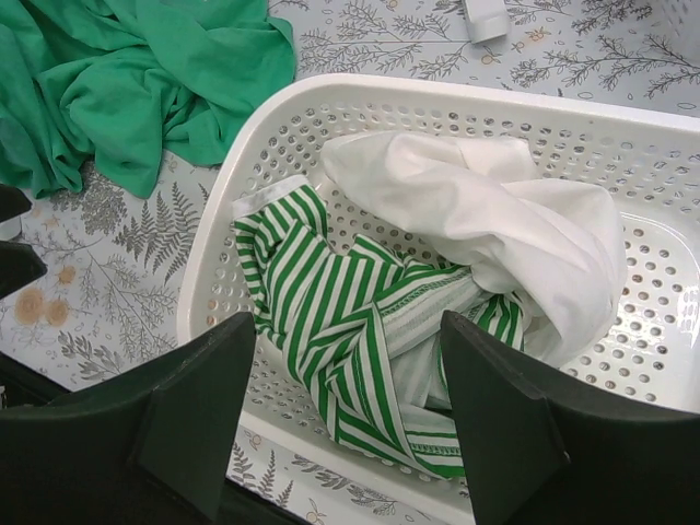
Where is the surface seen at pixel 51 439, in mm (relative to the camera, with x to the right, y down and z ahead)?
(-35, 20, 50)

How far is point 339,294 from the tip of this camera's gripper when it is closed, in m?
0.11

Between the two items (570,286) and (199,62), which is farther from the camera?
(199,62)

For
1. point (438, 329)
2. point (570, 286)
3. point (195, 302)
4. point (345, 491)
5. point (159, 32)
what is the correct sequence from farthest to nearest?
point (159, 32), point (345, 491), point (195, 302), point (438, 329), point (570, 286)

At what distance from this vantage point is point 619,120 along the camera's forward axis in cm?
23.8

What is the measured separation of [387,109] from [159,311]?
27.5cm

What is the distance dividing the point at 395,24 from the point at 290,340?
0.999ft

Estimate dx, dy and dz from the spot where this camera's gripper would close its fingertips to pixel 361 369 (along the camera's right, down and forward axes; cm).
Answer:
(0.7, 3.2, 6.5)

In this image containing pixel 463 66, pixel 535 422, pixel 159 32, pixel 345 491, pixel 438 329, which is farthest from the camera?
pixel 159 32

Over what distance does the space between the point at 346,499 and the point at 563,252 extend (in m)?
0.24

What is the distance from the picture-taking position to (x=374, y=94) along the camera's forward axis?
0.29m

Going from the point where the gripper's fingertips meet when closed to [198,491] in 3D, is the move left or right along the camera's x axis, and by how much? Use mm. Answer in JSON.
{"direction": "left", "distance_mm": 33}

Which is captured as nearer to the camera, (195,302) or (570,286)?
(570,286)

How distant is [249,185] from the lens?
0.31 metres

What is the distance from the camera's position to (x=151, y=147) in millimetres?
411

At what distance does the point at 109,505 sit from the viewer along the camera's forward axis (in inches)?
2.60

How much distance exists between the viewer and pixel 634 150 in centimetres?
25.4

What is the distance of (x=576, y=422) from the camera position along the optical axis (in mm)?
61

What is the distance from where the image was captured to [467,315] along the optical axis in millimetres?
252

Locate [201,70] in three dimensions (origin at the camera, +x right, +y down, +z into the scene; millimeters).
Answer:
(-135, -179, 387)

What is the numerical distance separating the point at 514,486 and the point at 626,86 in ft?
1.13

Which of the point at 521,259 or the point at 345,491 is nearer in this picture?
the point at 521,259

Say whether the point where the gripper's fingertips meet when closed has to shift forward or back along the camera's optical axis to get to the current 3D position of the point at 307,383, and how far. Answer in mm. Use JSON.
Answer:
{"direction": "forward", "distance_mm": 87}

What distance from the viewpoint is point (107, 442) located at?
0.202 ft

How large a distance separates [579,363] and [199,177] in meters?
0.36

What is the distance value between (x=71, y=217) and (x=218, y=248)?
255 millimetres

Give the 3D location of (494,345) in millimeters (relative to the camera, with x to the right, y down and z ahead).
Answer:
(37, 20, 110)
